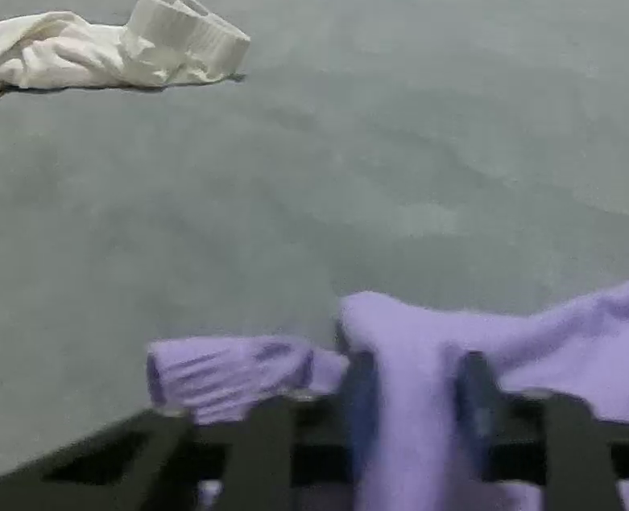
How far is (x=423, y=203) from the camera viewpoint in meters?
0.28

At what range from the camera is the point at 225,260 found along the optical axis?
9.15 inches

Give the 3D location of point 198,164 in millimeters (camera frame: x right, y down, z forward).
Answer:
(-56, -43, 282)

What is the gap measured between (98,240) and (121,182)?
0.04 m

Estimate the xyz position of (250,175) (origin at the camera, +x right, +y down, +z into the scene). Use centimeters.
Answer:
(-3.0, -3.7, 27.9)

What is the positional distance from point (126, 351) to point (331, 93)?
223 mm

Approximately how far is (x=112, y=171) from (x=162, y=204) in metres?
0.04

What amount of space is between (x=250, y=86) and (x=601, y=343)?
257 mm

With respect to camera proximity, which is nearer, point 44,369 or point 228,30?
point 44,369

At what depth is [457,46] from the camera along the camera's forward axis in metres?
0.45

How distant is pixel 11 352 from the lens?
7.27 inches

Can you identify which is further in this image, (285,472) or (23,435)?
(23,435)

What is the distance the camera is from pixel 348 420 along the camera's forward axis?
104 mm

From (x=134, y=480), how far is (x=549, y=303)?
0.635 ft

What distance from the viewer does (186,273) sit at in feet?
0.73

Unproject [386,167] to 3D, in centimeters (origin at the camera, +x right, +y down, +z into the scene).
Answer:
(3.6, -4.4, 29.8)

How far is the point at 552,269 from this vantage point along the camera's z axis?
0.806 feet

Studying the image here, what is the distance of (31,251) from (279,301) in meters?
0.10

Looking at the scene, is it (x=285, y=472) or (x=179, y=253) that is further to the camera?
(x=179, y=253)

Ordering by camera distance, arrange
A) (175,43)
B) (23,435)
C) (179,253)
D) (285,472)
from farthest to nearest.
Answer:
1. (175,43)
2. (179,253)
3. (23,435)
4. (285,472)

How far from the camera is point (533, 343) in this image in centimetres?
17.3

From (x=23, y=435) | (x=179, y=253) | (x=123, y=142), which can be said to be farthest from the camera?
(x=123, y=142)

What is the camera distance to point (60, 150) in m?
0.28
